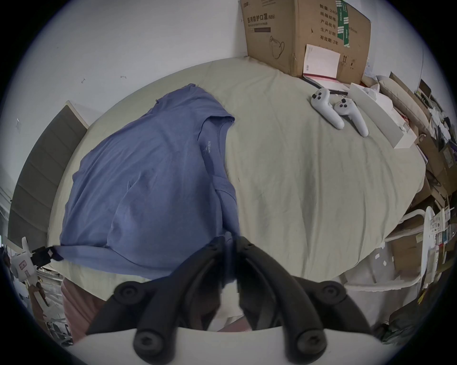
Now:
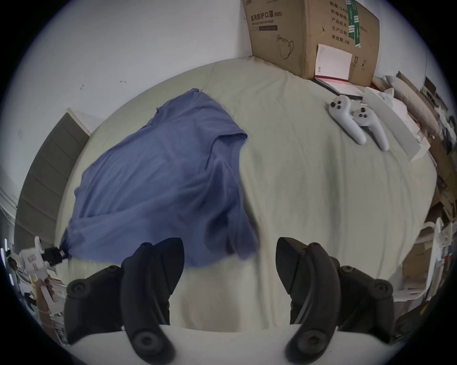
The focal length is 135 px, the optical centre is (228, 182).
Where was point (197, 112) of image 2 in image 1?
[193, 101]
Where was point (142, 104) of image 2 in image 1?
[142, 97]
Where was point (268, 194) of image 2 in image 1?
[249, 161]
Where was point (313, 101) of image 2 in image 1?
[297, 94]
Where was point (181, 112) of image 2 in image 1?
[179, 102]
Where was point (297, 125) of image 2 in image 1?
[279, 112]
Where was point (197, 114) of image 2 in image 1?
[193, 103]
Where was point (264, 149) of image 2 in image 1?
[248, 129]
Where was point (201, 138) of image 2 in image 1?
[196, 121]
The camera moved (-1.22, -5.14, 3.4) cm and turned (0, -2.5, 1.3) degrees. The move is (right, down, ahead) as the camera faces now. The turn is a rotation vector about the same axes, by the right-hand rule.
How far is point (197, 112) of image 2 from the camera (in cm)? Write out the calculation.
Same point in image 1: (193, 101)
Lens distortion: too large to triangulate
Depth ≈ 30.1 cm
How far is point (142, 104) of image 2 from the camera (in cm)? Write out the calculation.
Same point in image 1: (142, 97)
Lens distortion: too large to triangulate
Depth ≈ 50.6 cm
